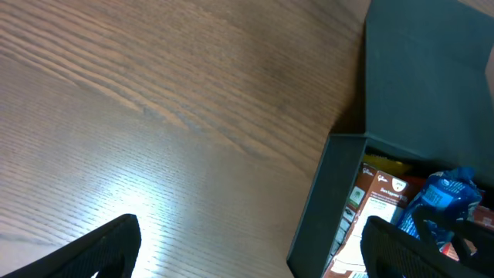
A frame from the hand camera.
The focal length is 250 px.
The Euclidean distance from the gripper fingertips to the blue packet at x=444, y=196 is 23 cm.
